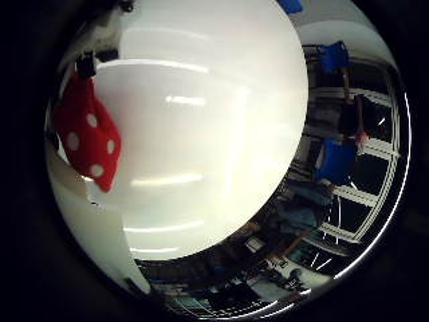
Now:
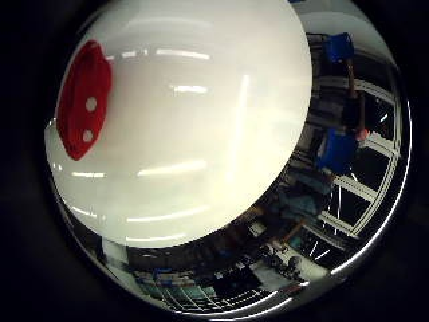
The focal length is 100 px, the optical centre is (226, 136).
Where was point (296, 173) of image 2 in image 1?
[295, 186]
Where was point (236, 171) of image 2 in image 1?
[231, 184]
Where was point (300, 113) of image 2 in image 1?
[298, 123]
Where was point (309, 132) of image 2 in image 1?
[306, 144]
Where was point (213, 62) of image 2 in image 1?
[209, 73]
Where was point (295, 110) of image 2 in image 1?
[292, 121]
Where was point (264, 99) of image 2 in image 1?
[260, 111]
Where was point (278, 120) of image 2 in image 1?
[274, 132]
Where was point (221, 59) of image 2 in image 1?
[217, 71]
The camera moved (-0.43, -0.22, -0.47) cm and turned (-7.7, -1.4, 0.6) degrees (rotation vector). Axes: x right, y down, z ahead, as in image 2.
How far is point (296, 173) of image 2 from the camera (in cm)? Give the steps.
Match in image 1: (295, 186)
Lens distortion: too large to triangulate
Depth ≈ 101.1 cm
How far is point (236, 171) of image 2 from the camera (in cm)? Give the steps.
Match in image 1: (231, 184)
Lens distortion: small
With the camera's turn undone = (231, 184) rotated by (7.7, 1.4, -0.6) degrees = (234, 168)
Shift in y = 168 − 171 = -3 px, too small to triangulate
Depth ≈ 18.6 cm
